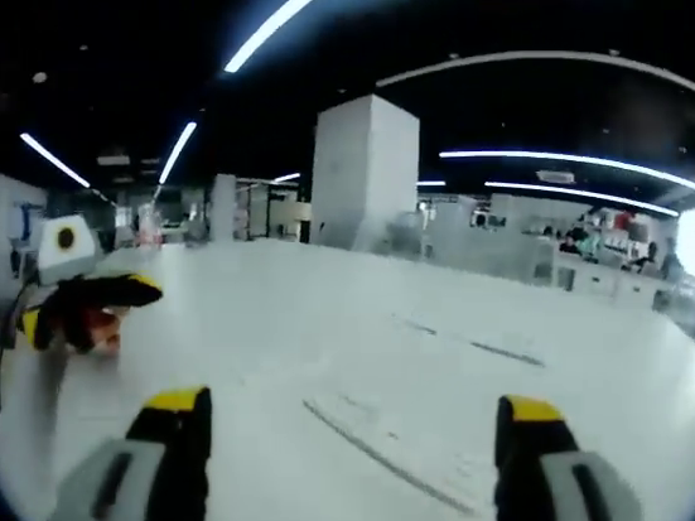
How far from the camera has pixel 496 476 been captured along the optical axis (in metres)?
0.110

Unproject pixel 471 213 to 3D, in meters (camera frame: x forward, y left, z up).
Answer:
(2.504, -1.271, 0.494)

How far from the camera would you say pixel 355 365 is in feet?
0.889

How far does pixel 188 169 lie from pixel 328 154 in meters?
3.869

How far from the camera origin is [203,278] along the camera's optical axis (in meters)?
0.601

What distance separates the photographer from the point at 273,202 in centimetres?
546.5

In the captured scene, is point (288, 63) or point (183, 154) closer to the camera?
point (288, 63)

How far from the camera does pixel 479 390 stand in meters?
0.218

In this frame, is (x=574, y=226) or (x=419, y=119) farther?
(x=574, y=226)

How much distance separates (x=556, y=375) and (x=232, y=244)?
5.081 ft

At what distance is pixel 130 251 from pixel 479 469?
1.428m

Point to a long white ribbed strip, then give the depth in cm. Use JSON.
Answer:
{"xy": [379, 439], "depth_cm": 15.9}

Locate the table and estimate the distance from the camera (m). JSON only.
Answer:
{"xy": [252, 316], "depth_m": 0.392}

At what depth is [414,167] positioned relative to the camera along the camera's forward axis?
3.283 m

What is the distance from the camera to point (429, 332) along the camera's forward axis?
0.370m

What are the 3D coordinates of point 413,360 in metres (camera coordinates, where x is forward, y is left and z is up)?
(0.287, -0.076, -0.116)

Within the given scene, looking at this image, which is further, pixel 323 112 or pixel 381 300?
pixel 323 112

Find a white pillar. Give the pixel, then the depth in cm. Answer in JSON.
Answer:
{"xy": [366, 177], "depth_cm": 280.0}

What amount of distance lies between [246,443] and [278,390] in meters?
0.072

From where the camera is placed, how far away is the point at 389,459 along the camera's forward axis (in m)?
0.139
